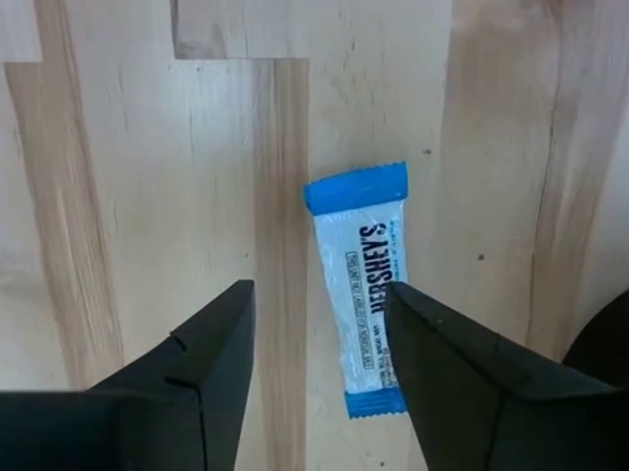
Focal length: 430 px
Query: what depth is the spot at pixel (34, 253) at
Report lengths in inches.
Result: 5.9 inches
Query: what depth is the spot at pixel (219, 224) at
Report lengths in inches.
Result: 5.9 inches
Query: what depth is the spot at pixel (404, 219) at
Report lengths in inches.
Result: 5.9 inches
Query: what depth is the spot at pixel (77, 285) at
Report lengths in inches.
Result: 6.1 inches
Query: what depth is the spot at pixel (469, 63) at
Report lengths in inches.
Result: 5.3 inches
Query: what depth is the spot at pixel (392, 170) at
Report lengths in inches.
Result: 5.3 inches
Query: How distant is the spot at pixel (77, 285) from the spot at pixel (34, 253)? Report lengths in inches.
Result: 0.8 inches
